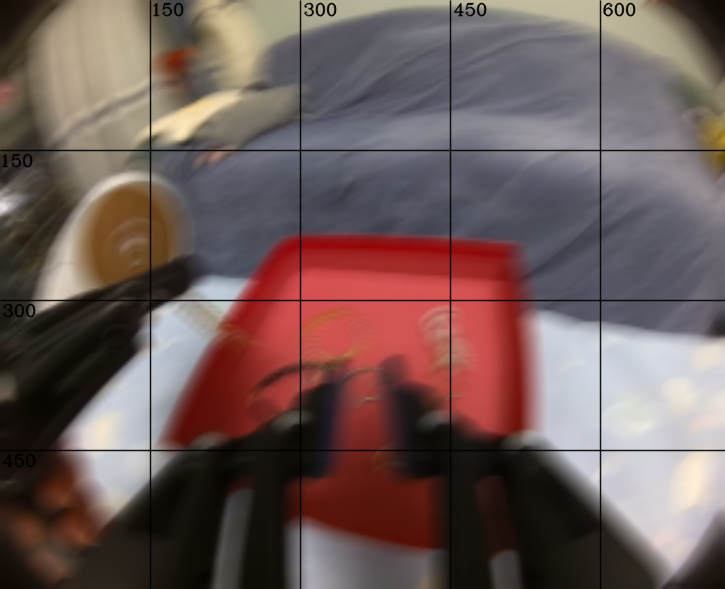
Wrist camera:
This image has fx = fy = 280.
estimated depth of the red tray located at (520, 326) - 182 mm.
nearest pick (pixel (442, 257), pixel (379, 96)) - Pixel (442, 257).
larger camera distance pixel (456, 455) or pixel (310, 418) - Pixel (310, 418).
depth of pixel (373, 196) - 666 mm.
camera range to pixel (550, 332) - 209 mm.
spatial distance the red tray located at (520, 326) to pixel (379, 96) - 1001 mm.
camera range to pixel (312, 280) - 313 mm.
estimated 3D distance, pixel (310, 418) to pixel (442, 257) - 213 mm.
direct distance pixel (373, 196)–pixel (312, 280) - 429 mm.
